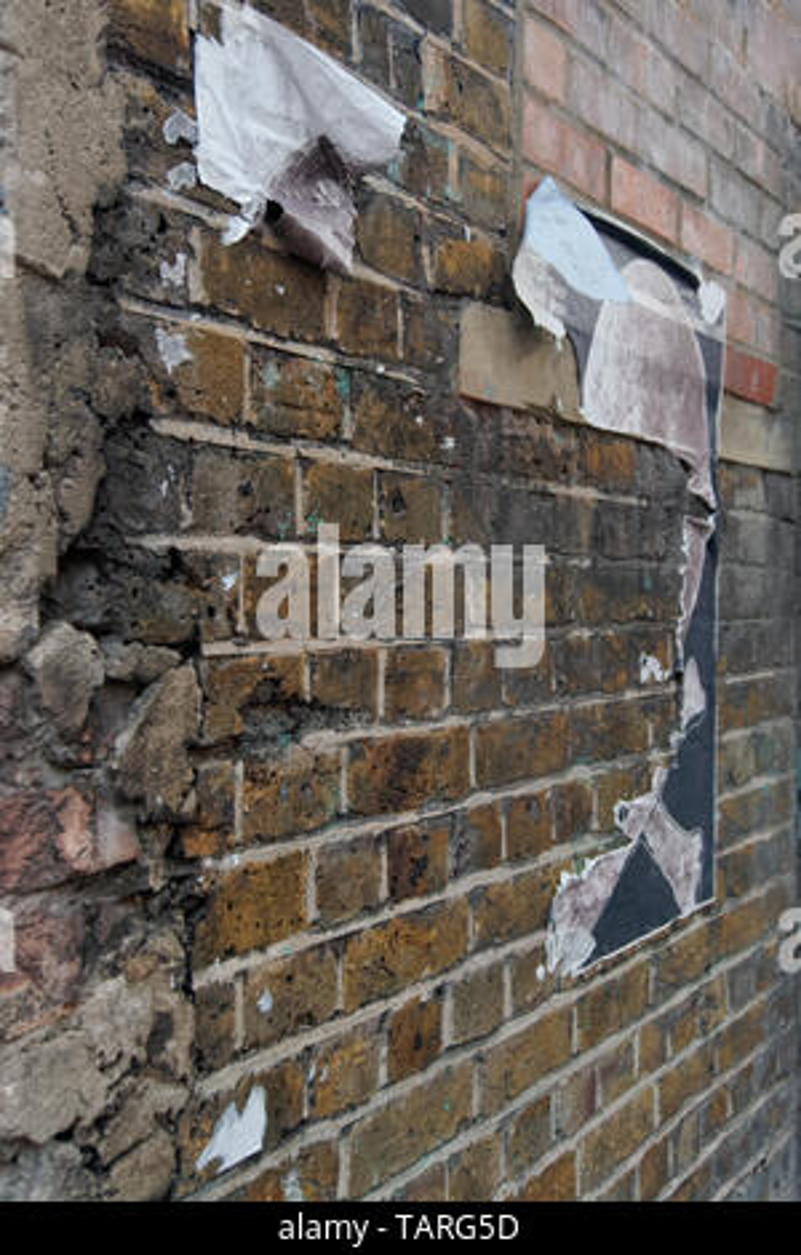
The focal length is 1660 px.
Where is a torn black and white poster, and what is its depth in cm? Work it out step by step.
Pixel: (671, 409)
Edges: (623, 228), (660, 927)
Span in the image = √((660 − 623)² + (927 − 228)²) = 700 px
True span ≈ 76.8 cm
Depth = focal length × true span ÷ span in the image = 1660 × 76.8 ÷ 700 = 182.1 cm
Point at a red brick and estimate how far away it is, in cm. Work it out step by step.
Pixel: (564, 150)
Edges: (524, 113), (604, 188)
Span in the image = √((604 − 524)² + (188 − 113)²) = 110 px
True span ≈ 11.1 cm
Depth = focal length × true span ÷ span in the image = 1660 × 11.1 ÷ 110 = 167.5 cm
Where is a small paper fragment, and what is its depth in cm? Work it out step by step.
Pixel: (562, 257)
Edges: (543, 180), (564, 332)
Span in the image = √((564 − 543)² + (332 − 180)²) = 153 px
True span ≈ 15.3 cm
Depth = focal length × true span ÷ span in the image = 1660 × 15.3 ÷ 153 = 166.0 cm
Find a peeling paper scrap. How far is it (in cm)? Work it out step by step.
Pixel: (652, 375)
Edges: (623, 271), (711, 506)
Span in the image = √((711 − 623)² + (506 − 271)²) = 251 px
True span ≈ 27.6 cm
Depth = focal length × true span ÷ span in the image = 1660 × 27.6 ÷ 251 = 182.5 cm
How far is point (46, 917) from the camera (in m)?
1.234
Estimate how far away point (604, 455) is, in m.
1.741
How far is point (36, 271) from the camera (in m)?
1.216
